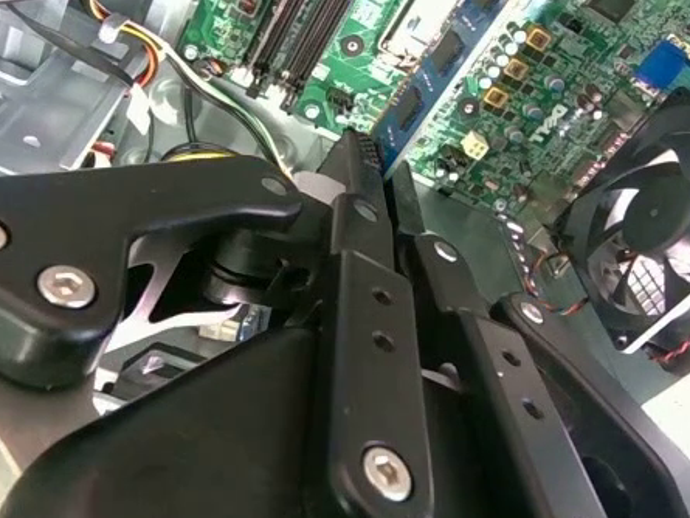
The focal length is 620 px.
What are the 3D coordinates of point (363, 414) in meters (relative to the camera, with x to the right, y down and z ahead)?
(0.002, 0.018, 0.072)

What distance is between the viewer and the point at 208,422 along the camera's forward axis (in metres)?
0.070

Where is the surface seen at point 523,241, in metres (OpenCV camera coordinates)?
(0.110, -0.011, 0.385)

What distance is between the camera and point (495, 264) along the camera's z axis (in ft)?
1.167

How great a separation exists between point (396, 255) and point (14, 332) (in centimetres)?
8.0

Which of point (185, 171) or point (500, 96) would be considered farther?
point (500, 96)

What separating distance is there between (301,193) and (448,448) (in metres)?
0.065

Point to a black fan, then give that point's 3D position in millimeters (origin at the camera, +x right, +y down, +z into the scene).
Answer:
(673, 217), at (139, -18, 264)

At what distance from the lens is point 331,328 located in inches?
3.42

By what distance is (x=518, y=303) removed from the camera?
126 mm

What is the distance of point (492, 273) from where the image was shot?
13.65 inches

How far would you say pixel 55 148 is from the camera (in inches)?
8.41

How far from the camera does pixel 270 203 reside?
114 mm

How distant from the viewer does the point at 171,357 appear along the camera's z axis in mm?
261

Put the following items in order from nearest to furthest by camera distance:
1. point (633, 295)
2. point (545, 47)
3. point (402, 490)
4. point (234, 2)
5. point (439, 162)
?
point (402, 490) < point (633, 295) < point (234, 2) < point (545, 47) < point (439, 162)

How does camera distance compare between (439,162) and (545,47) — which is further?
(439,162)
